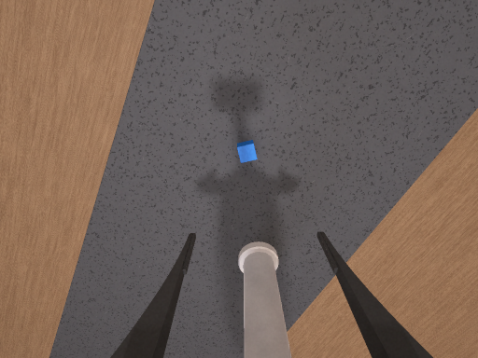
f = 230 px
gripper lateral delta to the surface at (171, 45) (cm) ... 12.3 to the left
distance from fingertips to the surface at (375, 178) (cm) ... 38.9
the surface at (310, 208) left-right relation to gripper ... right
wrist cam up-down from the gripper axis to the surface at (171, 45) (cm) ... 14.7 up
